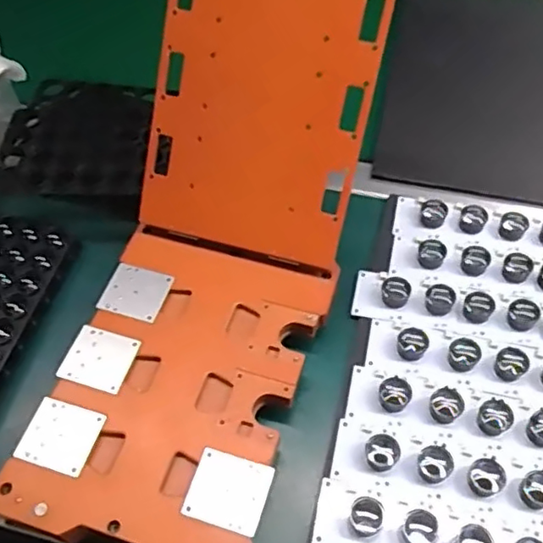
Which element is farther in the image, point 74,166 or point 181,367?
point 74,166

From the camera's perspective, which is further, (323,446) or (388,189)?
(388,189)

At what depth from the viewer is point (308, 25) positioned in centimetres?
42.6

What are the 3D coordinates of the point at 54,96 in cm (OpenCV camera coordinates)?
(-20.6, -16.5, 57.6)

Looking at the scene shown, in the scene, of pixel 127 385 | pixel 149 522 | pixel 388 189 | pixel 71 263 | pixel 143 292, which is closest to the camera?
pixel 149 522

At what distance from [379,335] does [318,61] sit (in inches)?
8.17

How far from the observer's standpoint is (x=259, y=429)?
1.314 ft

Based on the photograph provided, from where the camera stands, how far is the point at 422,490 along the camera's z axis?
39.9 centimetres

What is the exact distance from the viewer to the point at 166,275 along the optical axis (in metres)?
0.471

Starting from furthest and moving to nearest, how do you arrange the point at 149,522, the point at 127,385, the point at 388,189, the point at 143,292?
the point at 388,189
the point at 143,292
the point at 127,385
the point at 149,522

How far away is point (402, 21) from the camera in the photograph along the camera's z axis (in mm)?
730

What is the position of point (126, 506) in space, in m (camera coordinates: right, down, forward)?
(-0.091, 0.148, 0.370)

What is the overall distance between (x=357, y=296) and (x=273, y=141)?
0.463ft

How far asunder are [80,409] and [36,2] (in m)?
0.902

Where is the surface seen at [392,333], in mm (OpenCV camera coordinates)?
(94, 48, 468)

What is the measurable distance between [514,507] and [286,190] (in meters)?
0.270

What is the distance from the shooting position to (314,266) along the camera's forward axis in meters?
0.462

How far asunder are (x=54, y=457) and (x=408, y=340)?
0.265m

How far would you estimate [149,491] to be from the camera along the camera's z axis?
37.5 cm

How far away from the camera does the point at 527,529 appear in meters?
0.385

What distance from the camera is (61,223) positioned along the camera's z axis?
1.748ft

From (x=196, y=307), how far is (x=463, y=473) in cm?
22.5

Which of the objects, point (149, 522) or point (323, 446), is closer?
point (149, 522)
